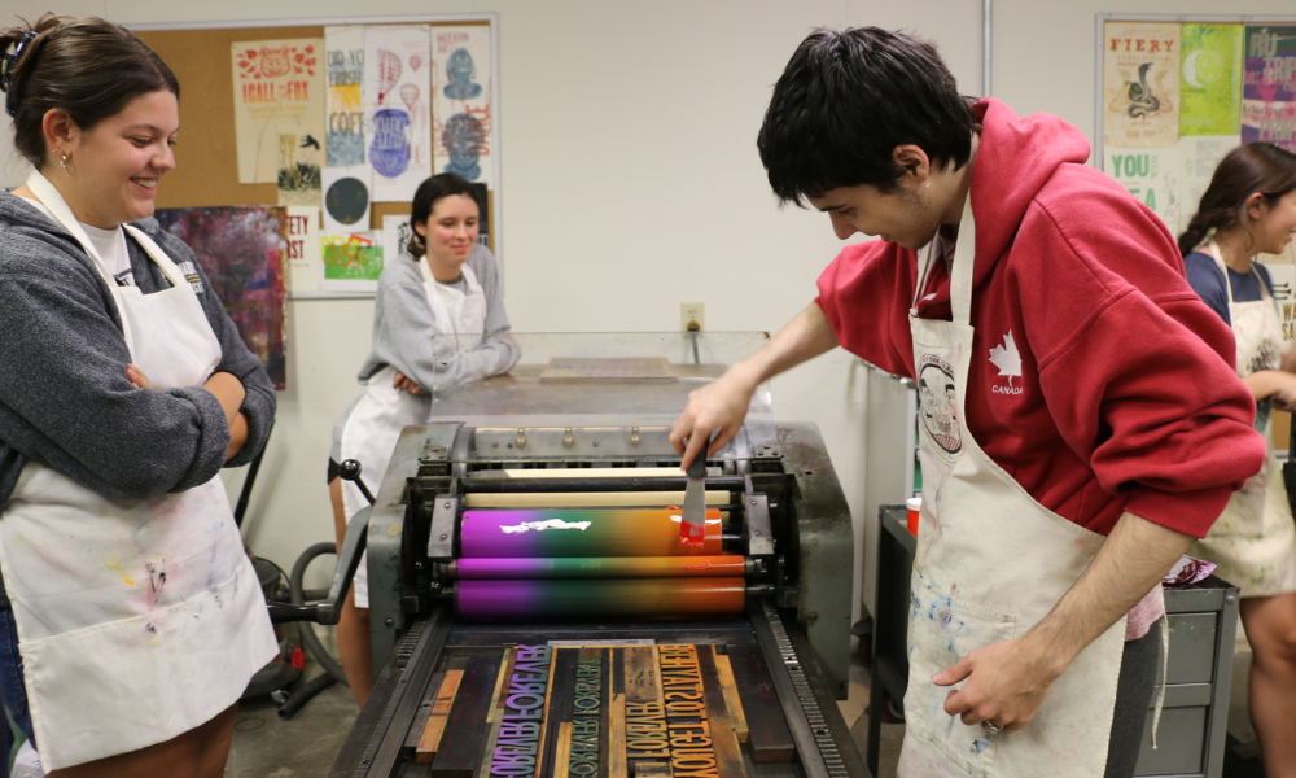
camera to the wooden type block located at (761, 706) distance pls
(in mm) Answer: 1554 millimeters.
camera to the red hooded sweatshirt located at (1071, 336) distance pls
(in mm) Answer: 1250 millimeters.
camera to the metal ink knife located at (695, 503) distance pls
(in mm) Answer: 1648 millimeters.
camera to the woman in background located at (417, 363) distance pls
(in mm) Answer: 2744 millimeters.
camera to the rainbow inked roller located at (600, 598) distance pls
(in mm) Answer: 1766 millimeters.
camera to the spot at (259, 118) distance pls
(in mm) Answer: 3301 millimeters.
